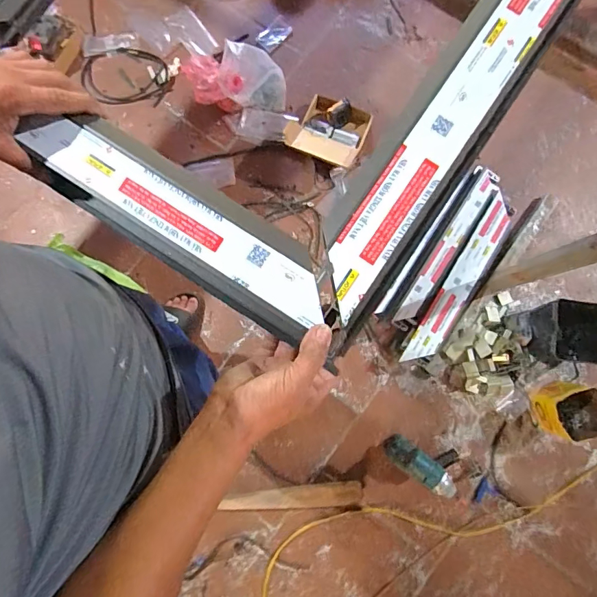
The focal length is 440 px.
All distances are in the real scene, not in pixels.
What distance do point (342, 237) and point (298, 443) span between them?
0.965 metres

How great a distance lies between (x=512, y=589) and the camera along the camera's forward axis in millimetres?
1170

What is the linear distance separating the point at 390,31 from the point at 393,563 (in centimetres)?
161.9

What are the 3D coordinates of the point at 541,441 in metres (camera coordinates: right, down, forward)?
(0.680, 0.399, 1.228)

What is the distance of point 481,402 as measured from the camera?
1.253 metres

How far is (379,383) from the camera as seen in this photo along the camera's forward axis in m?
1.269

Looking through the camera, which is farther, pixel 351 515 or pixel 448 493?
pixel 351 515

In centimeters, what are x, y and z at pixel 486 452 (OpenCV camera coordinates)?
(53.0, 43.4, 124.2)

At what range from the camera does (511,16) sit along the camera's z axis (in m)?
0.448

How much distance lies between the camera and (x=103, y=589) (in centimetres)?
32.9

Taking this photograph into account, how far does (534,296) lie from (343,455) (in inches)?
28.77

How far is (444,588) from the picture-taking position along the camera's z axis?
1217 mm

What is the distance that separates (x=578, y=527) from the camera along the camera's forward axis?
1.180m

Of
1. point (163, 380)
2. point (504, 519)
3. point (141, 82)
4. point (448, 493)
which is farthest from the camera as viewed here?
point (141, 82)

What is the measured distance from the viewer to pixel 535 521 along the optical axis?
120.3 centimetres

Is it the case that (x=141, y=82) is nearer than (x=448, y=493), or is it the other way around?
(x=448, y=493)

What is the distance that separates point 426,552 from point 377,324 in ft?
2.072

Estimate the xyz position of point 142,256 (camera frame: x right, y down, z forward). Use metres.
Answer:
(-0.473, -0.128, 1.336)

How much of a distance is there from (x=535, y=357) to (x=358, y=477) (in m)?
0.599

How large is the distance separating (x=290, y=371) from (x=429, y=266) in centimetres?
94.4

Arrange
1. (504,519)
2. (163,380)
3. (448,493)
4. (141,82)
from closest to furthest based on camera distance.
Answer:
1. (163,380)
2. (448,493)
3. (504,519)
4. (141,82)

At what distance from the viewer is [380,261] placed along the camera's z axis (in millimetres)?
421

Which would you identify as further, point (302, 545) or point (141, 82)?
point (141, 82)
